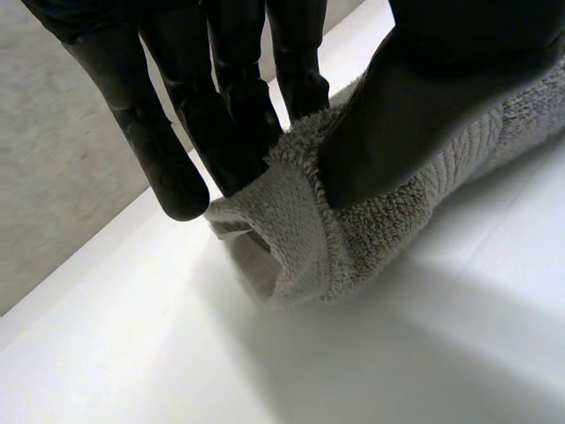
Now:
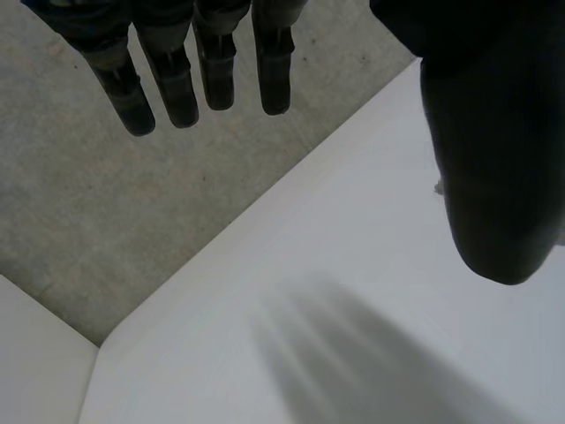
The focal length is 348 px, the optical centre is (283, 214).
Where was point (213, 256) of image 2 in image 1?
[94, 251]
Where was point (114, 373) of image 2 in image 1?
out of view
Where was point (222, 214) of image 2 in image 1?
[110, 199]
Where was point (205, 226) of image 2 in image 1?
[88, 215]
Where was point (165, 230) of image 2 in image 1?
[32, 221]
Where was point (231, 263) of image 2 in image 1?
[111, 259]
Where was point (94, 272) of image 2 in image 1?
out of view
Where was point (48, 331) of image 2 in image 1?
out of view
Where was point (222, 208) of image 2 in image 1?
[110, 192]
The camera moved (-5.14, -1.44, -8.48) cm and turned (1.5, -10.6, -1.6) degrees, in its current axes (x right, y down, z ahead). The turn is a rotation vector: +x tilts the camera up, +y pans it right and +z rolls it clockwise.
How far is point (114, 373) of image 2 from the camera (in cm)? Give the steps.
In image 1: out of view, so can't triangulate
Depth by eye ≈ 49.9 cm
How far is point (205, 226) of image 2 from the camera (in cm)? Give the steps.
In image 1: (88, 215)
Lens distortion: small
With the camera's turn undone = (88, 215) rotated by (-1.5, 10.6, 1.6) degrees = (165, 220)
Parallax in x = 165 − 205 = -40 px
Pixels from centre = 165 − 283 = -118 px
Depth = (focal length × move right − pixels from centre × move ahead) ÷ parallax = (348 × (-5.14) − (-118) × (-8.48)) ÷ (-40) = (-1788.72 − 1000.64) ÷ (-40) = -2789.36 ÷ (-40) = 69.7 cm
